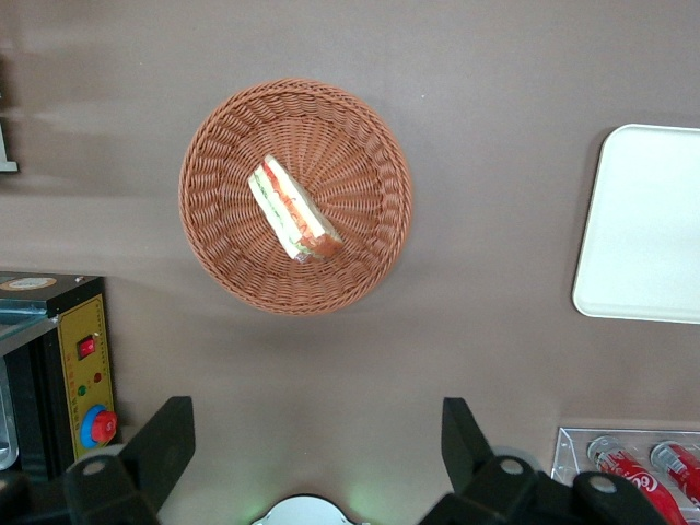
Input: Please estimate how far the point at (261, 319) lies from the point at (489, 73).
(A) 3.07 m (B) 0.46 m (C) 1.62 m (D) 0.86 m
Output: (B) 0.46 m
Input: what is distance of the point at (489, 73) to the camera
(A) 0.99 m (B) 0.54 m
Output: (B) 0.54 m
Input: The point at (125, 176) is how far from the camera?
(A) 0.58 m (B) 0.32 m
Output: (A) 0.58 m
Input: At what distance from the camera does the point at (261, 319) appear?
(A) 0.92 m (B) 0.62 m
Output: (B) 0.62 m
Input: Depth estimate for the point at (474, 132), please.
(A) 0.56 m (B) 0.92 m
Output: (A) 0.56 m
